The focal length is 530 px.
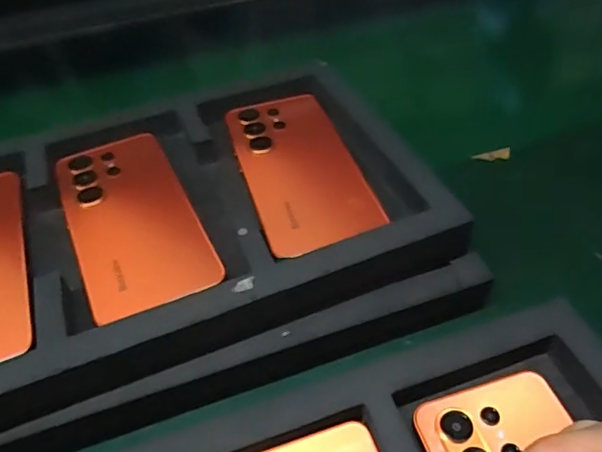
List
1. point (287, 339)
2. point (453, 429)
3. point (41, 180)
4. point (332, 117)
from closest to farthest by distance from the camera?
point (453, 429) → point (287, 339) → point (41, 180) → point (332, 117)

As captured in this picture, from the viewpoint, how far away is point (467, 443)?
26.8cm

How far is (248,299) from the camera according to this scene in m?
0.287

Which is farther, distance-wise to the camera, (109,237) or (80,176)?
(80,176)

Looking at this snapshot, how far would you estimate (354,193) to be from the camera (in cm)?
35.4

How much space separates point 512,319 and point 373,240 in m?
0.093

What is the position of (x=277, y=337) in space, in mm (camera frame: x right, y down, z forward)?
(-13, 63, 303)

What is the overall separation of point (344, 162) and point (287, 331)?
0.134 meters

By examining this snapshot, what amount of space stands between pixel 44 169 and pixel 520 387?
342 mm

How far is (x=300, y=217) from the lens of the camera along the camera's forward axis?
34.2 centimetres

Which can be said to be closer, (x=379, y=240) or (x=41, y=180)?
(x=379, y=240)

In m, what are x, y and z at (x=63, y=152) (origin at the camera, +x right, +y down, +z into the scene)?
(-0.176, -0.055, 0.394)

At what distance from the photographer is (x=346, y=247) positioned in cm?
30.8

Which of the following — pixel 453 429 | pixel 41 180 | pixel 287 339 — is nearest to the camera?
pixel 453 429

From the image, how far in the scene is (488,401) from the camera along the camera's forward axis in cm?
28.6

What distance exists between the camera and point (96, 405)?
11.07 inches

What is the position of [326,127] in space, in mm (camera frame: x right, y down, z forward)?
(20, -76, 411)

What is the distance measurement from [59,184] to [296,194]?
17.0 cm

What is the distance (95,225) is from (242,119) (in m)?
0.143

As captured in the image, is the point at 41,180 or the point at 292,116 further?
the point at 292,116

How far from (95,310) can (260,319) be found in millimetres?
95

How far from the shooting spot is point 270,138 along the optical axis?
1.317ft

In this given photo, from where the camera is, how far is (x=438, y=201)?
326 mm
